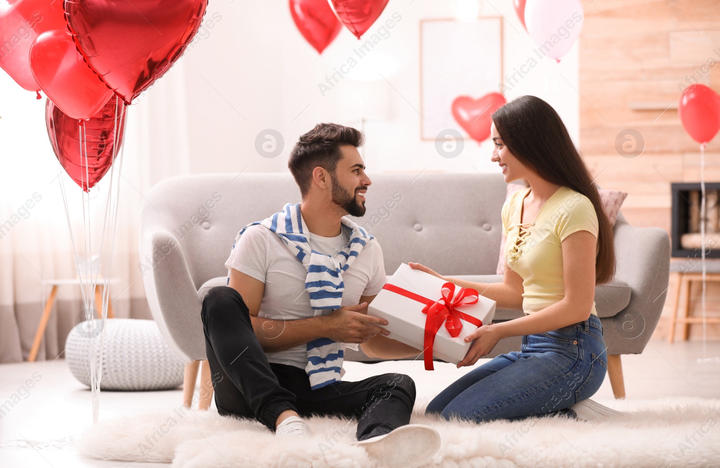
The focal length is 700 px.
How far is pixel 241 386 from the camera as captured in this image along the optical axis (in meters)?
1.57

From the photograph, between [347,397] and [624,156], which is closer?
[347,397]

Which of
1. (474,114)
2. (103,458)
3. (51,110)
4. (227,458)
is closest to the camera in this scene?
(227,458)

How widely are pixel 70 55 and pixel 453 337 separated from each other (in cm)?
123

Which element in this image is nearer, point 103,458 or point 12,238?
point 103,458

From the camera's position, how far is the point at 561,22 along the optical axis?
3566 millimetres

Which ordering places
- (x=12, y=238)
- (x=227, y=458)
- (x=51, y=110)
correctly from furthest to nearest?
(x=12, y=238)
(x=51, y=110)
(x=227, y=458)

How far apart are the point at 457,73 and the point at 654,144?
1.43 metres

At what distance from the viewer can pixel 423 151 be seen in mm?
5062

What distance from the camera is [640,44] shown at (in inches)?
183

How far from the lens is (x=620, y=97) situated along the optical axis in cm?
466

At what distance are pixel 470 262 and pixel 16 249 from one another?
7.73 ft

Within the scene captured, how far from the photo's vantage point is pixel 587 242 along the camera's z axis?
161 centimetres

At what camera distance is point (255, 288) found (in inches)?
67.8

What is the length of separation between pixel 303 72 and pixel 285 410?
397cm

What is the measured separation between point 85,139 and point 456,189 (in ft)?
5.04

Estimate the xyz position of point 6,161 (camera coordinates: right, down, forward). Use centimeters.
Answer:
(-178, -37, 352)

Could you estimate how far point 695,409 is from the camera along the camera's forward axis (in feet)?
6.00

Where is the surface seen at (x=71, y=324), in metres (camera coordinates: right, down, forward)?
(-1.55, 0.49, 3.77)

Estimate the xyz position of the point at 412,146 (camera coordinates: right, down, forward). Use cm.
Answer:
(38, -63, 507)

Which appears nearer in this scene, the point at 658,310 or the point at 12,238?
the point at 658,310

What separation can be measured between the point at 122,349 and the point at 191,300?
73 centimetres

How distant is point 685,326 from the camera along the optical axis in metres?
4.47
